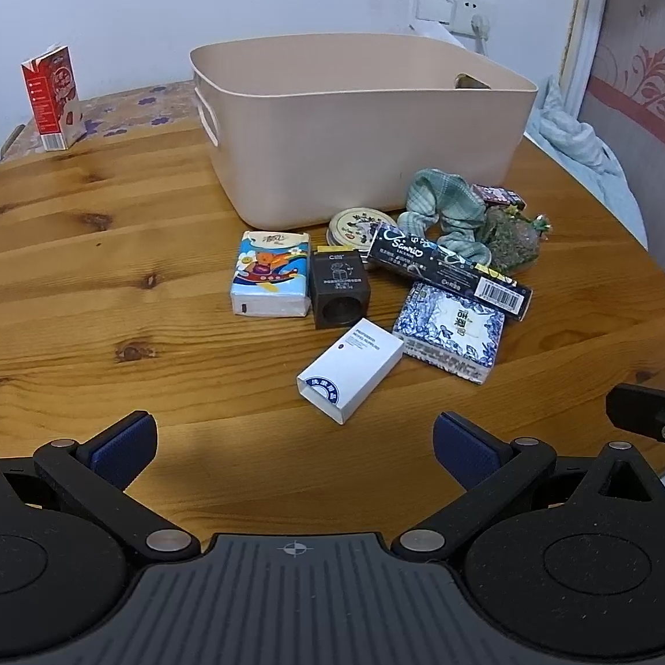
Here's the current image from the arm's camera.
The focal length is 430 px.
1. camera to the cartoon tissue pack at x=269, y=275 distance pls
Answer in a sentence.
The cartoon tissue pack at x=269, y=275 sits 27.3 centimeters from the camera.
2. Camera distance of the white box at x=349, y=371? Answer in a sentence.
The z-distance from the camera to the white box at x=349, y=371 is 23.3 centimeters.
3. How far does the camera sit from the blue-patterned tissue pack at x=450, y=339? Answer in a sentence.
The depth at the blue-patterned tissue pack at x=450, y=339 is 23.9 centimeters.
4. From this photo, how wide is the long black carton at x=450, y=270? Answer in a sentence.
The long black carton at x=450, y=270 is roughly 2.4 centimeters across.
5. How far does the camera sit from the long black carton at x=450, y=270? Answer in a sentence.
From the look of it, the long black carton at x=450, y=270 is 25.8 centimeters from the camera.
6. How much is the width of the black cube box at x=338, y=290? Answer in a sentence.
The span of the black cube box at x=338, y=290 from edge to edge is 3.6 centimeters.
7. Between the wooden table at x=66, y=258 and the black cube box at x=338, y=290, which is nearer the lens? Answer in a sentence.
Of the black cube box at x=338, y=290 and the wooden table at x=66, y=258, the camera is closer to the black cube box.
